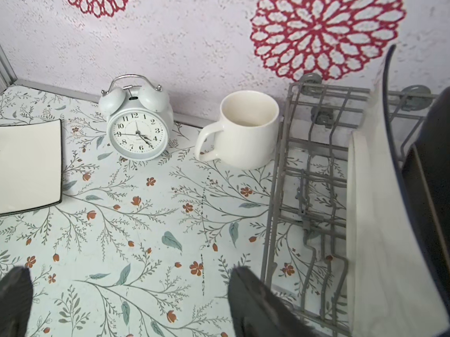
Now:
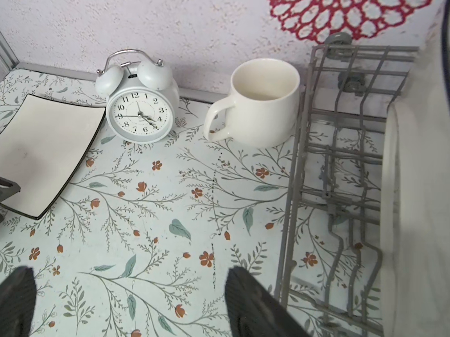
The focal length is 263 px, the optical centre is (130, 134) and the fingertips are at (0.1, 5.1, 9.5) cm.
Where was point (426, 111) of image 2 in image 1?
[374, 141]
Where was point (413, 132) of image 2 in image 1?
[365, 159]
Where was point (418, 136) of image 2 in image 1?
[369, 162]
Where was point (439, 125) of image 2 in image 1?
[382, 153]
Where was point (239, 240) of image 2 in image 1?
[225, 251]
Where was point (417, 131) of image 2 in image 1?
[368, 158]
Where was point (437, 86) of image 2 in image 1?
[380, 121]
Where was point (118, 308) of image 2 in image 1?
[112, 314]
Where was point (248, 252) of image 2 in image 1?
[233, 263]
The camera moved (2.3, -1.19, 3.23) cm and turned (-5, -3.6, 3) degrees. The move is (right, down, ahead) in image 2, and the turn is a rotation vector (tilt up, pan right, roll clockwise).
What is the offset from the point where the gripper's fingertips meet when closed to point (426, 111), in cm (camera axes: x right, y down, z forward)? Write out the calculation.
In image 1: (374, 141)
Lens distortion: small
With the camera's turn undone = (374, 141) rotated by (5, 3.6, -3) degrees = (407, 104)
Parallax in x = 407 - 426 = -19 px
Pixels from centre = 407 - 130 = 277 px
Depth = (focal length × move right - pixels from centre × move ahead) / parallax = (263 × 2.3 - 277 × 3.23) / (-19) = (604.9 - 894.71) / (-19) = -289.81 / (-19) = 15.3 cm
Right of the camera = (x - centre x) × depth / focal length = (426 - 130) × 15.3 / 263 = 17.2 cm
Down from the camera = (y - centre y) × depth / focal length = (111 - 134) × 15.3 / 263 = -1.3 cm
From the fingertips = (right, down, depth) - fingertips = (17.2, -1.3, 15.3) - (0.1, 5.1, 9.5) = (17.1, -6.4, 5.8) cm
Between the fingers? no
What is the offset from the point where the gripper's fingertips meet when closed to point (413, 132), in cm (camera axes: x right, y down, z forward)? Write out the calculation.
In image 1: (365, 159)
Lens distortion: small
With the camera's turn undone = (365, 159) rotated by (5, 3.6, -3) degrees = (396, 123)
Parallax in x = 396 - 413 = -17 px
Pixels from centre = 396 - 130 = 266 px
Depth = (focal length × move right - pixels from centre × move ahead) / parallax = (263 × 2.3 - 266 × 3.23) / (-17) = (604.9 - 859.18) / (-17) = -254.28 / (-17) = 15.0 cm
Right of the camera = (x - centre x) × depth / focal length = (413 - 130) × 15.0 / 263 = 16.1 cm
Down from the camera = (y - centre y) × depth / focal length = (132 - 134) × 15.0 / 263 = -0.1 cm
From the fingertips = (right, down, depth) - fingertips = (16.1, -0.1, 15.0) - (0.1, 5.1, 9.5) = (16.0, -5.2, 5.5) cm
Between the fingers? no
